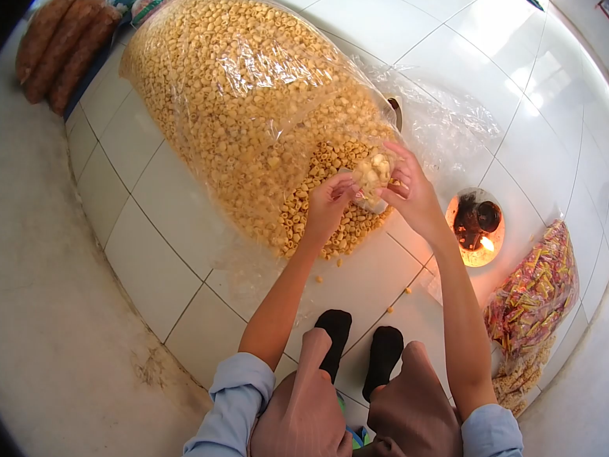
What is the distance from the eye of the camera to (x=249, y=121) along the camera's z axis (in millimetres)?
420

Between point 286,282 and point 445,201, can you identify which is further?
point 445,201

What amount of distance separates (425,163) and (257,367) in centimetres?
49.7

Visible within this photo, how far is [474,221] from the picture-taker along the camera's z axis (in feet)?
1.459

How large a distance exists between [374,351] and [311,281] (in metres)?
0.240

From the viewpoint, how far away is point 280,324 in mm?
318

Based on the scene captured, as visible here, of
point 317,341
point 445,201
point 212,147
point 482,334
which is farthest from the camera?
point 445,201

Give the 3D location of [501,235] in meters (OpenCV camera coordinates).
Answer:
(0.515, 0.014, 0.476)

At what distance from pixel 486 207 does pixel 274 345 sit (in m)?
0.530

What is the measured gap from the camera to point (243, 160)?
0.448m

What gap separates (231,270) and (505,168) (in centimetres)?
77.5

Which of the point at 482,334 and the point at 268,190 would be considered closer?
the point at 482,334

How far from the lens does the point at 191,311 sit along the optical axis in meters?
0.589

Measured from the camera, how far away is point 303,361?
0.271 metres

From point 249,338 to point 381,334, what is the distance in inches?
14.11

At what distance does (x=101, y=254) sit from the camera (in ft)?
2.046

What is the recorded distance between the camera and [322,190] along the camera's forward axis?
349mm

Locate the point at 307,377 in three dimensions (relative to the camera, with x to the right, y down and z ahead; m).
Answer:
(0.002, 0.176, 0.244)

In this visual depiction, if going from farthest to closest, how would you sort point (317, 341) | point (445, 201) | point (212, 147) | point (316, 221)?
point (445, 201) > point (212, 147) > point (316, 221) > point (317, 341)

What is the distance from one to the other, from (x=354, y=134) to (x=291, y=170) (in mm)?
154

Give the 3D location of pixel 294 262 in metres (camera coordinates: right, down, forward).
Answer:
(-0.014, 0.049, 0.339)

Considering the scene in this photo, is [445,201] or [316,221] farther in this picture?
[445,201]

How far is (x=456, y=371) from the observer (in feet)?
0.755
